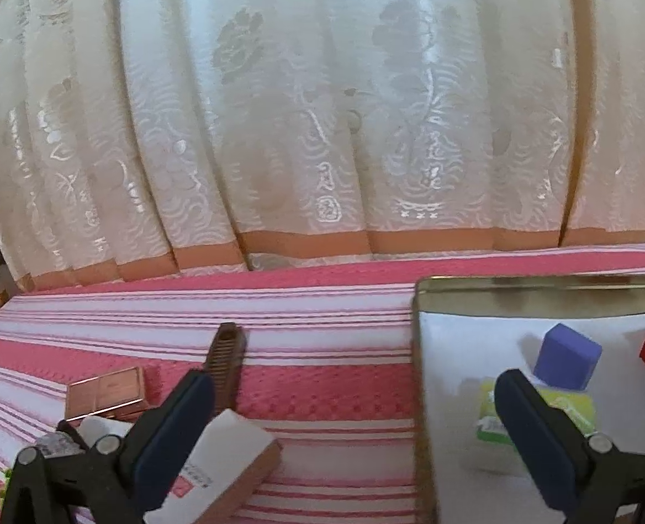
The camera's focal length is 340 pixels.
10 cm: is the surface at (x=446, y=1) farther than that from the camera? yes
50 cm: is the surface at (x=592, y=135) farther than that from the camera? no
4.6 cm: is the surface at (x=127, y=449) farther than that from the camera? yes
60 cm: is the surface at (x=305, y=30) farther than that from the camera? no
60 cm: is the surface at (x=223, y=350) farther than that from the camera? no
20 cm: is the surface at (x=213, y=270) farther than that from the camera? yes
